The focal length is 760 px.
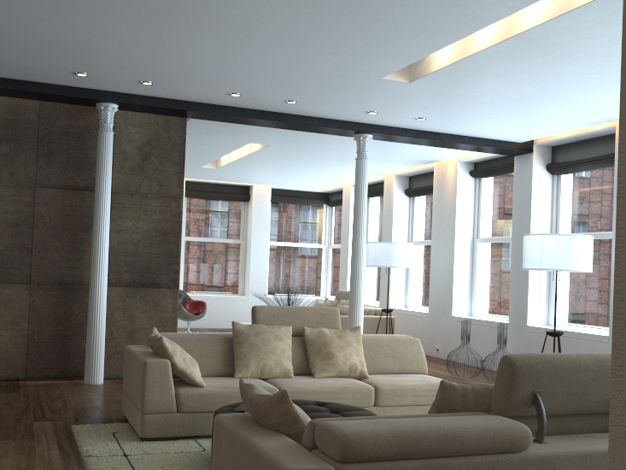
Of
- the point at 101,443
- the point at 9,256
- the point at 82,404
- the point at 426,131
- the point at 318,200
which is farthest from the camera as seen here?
the point at 318,200

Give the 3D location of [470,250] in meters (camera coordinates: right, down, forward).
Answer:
(2.39, 0.24, 11.41)

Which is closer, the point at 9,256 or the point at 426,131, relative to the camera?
the point at 9,256

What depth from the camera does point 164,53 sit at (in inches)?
249

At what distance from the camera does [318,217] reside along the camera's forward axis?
55.0ft

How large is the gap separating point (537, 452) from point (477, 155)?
8381 millimetres

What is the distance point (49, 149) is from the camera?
797 cm

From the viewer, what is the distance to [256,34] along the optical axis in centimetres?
571

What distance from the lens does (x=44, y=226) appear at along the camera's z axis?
7923 millimetres

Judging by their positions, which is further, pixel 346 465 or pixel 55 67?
pixel 55 67

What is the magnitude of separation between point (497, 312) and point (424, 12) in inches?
257

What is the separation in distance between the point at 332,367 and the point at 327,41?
256 cm

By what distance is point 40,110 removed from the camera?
795cm

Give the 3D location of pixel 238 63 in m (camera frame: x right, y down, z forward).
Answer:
(-0.63, -1.46, 6.53)

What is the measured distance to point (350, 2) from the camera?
495cm

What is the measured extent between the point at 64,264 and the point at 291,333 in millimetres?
3025

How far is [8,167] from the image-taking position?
7816mm

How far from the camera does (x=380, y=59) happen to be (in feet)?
20.4

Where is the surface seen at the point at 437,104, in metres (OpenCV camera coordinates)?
(1.27, -1.32, 7.72)

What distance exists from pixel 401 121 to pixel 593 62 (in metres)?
2.91

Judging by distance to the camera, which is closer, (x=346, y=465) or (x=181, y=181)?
(x=346, y=465)

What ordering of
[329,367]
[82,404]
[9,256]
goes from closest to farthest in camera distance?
[329,367] → [82,404] → [9,256]

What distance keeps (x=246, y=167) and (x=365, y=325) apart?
11.6ft
